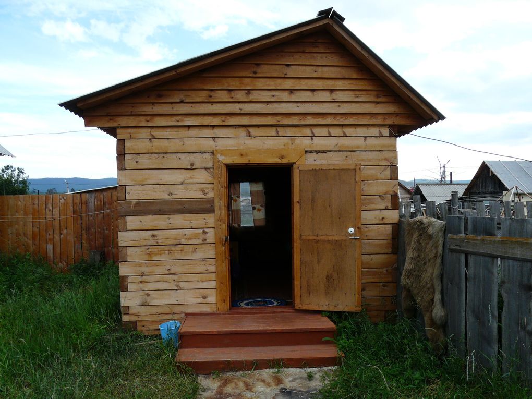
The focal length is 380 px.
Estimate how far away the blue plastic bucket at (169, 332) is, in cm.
456.2
